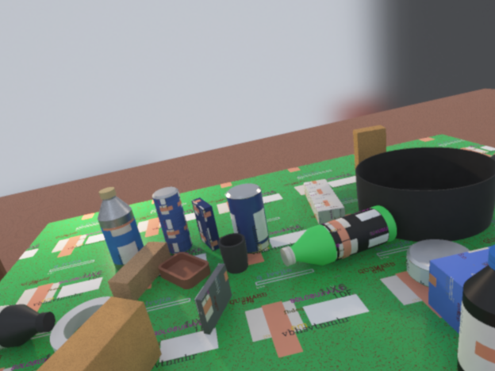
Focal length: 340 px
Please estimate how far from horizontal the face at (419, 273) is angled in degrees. 90°
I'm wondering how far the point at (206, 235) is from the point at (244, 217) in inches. 4 in
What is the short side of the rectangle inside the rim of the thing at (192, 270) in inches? 2 in
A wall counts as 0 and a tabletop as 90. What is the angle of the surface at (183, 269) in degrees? 90°
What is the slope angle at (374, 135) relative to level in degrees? 90°
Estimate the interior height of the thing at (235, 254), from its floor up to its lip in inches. 2 in
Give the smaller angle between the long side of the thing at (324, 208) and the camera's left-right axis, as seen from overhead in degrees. 89°
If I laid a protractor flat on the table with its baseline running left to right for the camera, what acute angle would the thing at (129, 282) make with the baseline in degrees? 72°
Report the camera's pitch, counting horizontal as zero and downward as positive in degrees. 21°
